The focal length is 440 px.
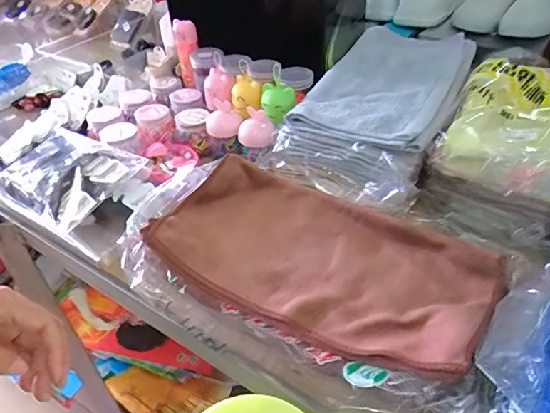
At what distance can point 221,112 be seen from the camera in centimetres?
64.3

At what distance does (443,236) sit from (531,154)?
0.394 ft

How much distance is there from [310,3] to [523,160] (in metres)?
0.513

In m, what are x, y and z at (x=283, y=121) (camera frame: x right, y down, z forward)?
(0.012, -0.112, 0.580)

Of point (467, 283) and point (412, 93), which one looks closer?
point (467, 283)

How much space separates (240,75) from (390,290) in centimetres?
39.3

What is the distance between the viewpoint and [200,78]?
2.462 feet

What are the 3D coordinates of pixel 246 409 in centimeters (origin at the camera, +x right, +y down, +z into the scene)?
(-2.2, 15.8, 34.4)

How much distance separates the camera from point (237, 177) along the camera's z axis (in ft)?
1.837

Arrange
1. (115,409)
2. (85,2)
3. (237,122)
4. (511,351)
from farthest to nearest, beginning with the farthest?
(85,2) → (115,409) → (237,122) → (511,351)

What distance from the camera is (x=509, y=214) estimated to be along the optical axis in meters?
0.495

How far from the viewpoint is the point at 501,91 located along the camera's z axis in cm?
53.2

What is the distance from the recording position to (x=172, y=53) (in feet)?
2.585

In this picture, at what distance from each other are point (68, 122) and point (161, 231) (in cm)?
34.4

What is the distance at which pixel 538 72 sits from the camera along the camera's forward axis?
558mm

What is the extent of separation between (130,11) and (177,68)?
16.41 inches

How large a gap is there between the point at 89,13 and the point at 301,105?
0.819 metres

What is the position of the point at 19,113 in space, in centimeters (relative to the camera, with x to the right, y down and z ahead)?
(-47.1, -17.1, 81.3)

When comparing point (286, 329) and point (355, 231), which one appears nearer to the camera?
point (286, 329)

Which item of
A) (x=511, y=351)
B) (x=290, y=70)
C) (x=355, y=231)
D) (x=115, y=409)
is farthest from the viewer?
(x=115, y=409)

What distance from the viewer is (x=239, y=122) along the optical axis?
0.635 m

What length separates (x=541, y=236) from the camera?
491mm

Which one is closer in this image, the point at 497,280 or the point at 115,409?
the point at 497,280
